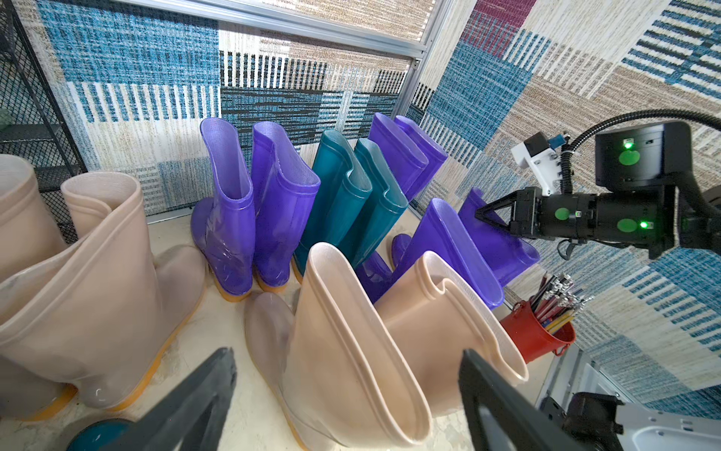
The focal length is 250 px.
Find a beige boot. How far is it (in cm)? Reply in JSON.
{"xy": [329, 360], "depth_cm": 23.1}
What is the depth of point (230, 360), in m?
0.092
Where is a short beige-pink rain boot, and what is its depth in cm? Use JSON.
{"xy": [96, 309], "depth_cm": 22.3}
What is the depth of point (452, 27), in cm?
68.7
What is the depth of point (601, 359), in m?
0.619
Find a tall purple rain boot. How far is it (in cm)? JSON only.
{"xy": [223, 215], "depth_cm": 30.0}
